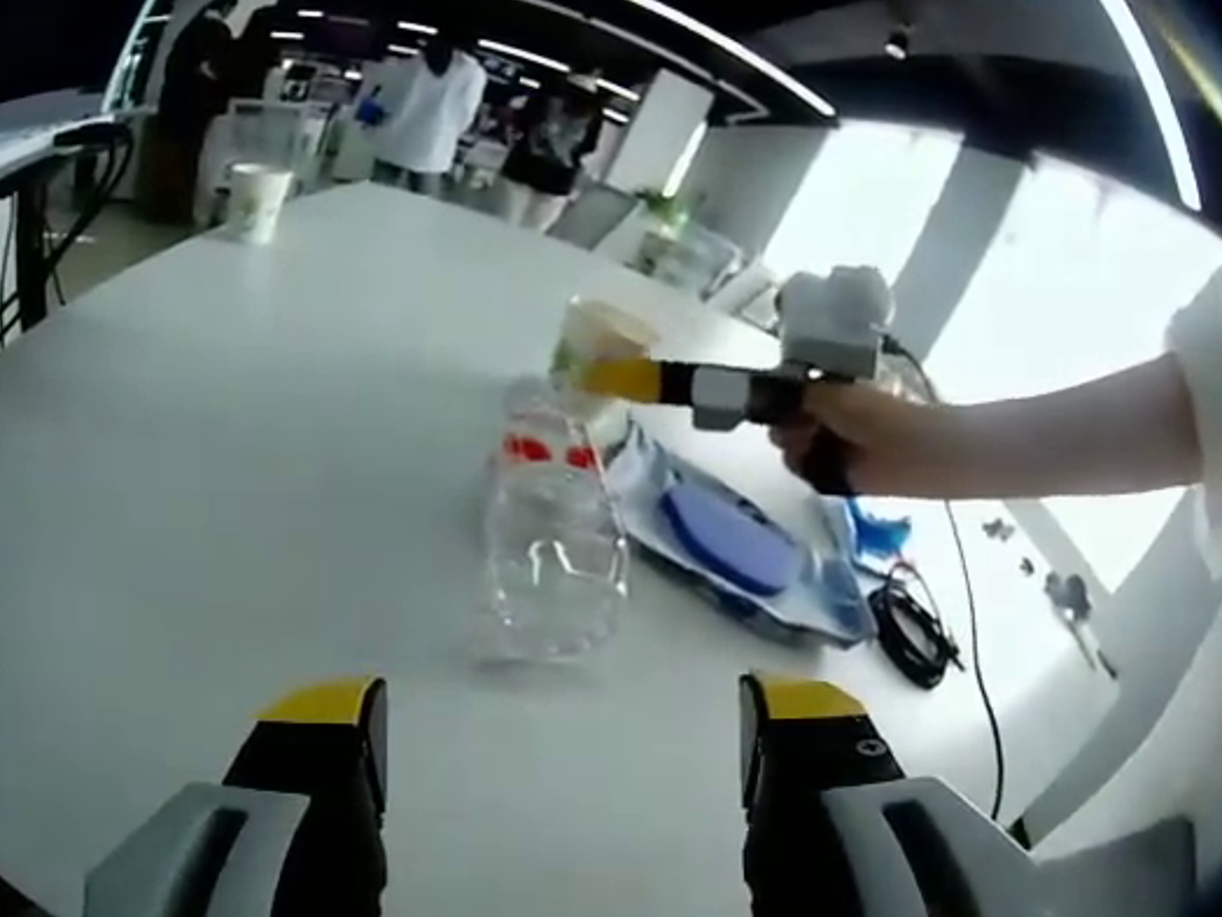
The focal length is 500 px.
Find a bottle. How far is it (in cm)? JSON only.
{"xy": [556, 537], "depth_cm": 19.2}
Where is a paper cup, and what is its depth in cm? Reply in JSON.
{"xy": [260, 187], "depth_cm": 38.4}
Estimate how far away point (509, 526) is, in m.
0.201
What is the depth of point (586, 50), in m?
3.891
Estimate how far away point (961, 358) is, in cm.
198.3
